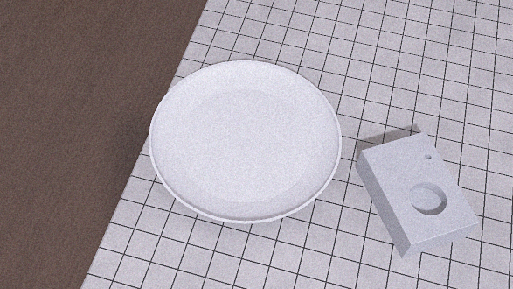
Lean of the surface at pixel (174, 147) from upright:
75°
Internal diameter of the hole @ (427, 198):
3.1 cm
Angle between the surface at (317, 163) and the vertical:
72°
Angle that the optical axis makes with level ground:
58°
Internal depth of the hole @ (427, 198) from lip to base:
1.1 cm
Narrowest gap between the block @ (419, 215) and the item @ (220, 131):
1.6 cm
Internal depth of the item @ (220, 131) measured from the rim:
1.3 cm
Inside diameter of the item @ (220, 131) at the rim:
17.1 cm
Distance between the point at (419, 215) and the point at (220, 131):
19.3 cm
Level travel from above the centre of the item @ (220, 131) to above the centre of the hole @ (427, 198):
16.6 cm
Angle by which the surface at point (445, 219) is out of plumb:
90°
